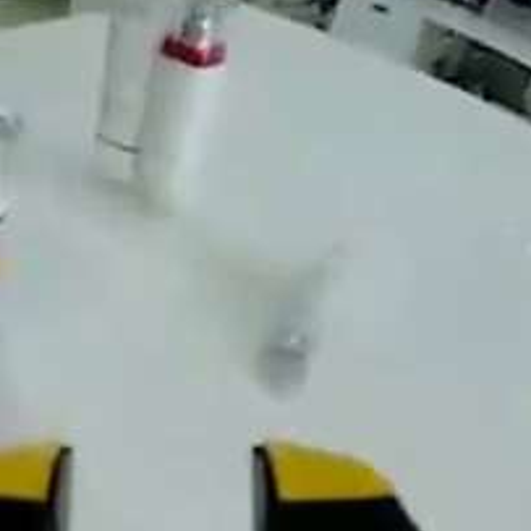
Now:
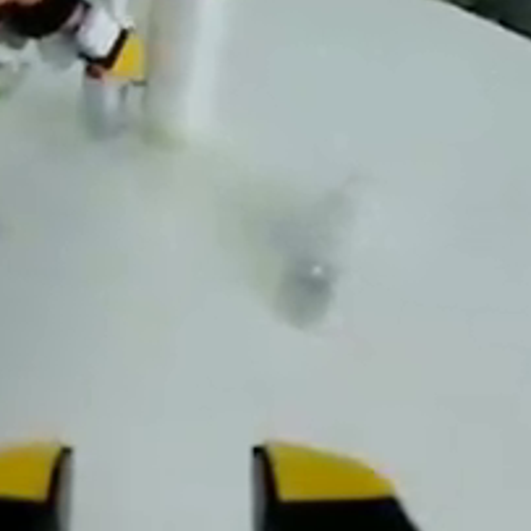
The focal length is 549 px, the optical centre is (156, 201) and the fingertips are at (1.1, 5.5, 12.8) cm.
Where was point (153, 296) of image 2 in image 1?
[140, 354]
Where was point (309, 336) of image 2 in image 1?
[287, 402]
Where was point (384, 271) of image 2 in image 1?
[363, 334]
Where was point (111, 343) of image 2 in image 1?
[100, 394]
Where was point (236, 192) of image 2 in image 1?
[223, 258]
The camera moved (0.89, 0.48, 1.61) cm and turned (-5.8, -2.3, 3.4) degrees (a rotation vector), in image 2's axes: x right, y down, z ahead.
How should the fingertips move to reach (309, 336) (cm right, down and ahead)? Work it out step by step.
Same point in image 1: (287, 402)
Lens distortion: too large to triangulate
Depth: about 27.0 cm
Right of the camera: about 7.9 cm
Down from the camera: about 6.9 cm
From the fingertips = (right, down, depth) - fingertips = (7.9, 6.9, 27.0) - (1.1, 5.5, 12.8) = (6.8, 1.4, 14.2) cm
If I closed now, would that point be between the fingertips? no
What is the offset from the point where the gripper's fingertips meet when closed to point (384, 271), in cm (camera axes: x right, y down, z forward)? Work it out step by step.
Same point in image 1: (363, 334)
Lens distortion: too large to triangulate
Depth: about 31.2 cm
Right of the camera: about 13.8 cm
Down from the camera: about 4.3 cm
From the fingertips = (right, down, depth) - fingertips = (13.8, 4.3, 31.2) - (1.1, 5.5, 12.8) = (12.7, -1.2, 18.4) cm
If I closed now, would that point be between the fingertips? no
